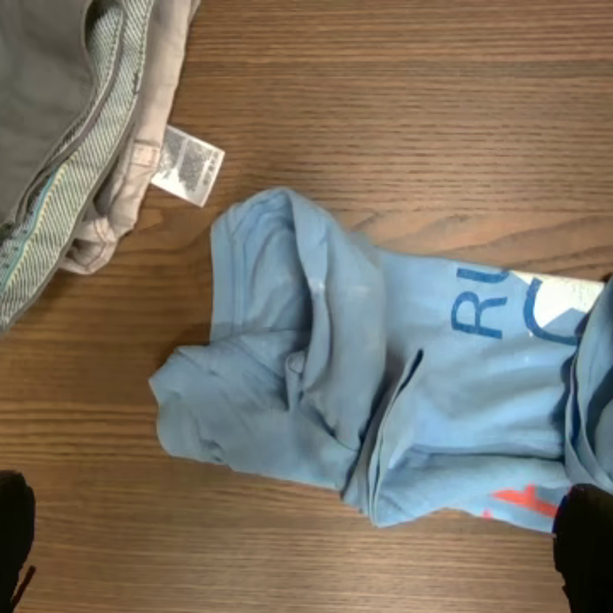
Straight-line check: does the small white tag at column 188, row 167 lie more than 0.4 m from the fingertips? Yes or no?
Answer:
no
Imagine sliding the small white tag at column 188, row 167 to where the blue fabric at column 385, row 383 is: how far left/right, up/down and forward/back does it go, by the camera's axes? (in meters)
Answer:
right 0.113 m, down 0.125 m, back 0.041 m
